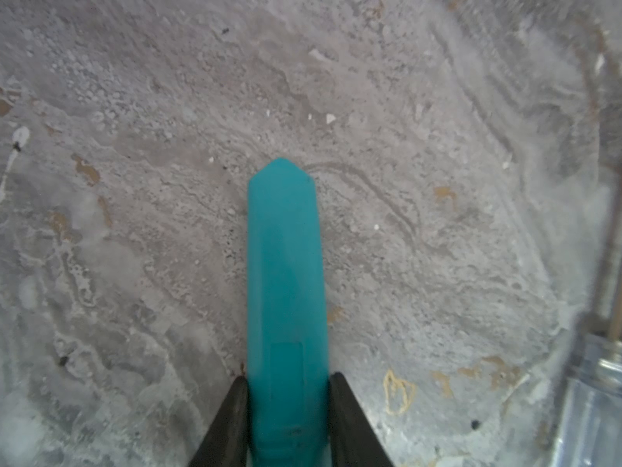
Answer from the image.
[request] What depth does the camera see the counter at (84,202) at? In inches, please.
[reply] Roughly 3.4 inches from the viewpoint.
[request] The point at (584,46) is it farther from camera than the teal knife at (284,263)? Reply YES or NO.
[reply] YES
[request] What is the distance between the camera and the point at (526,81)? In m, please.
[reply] Somewhere near 0.113 metres.
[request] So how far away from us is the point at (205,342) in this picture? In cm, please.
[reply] 9.3 centimetres, roughly.
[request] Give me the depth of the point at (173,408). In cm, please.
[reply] I'd say 9.1 centimetres.
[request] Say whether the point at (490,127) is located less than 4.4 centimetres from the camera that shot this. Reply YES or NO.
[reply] NO
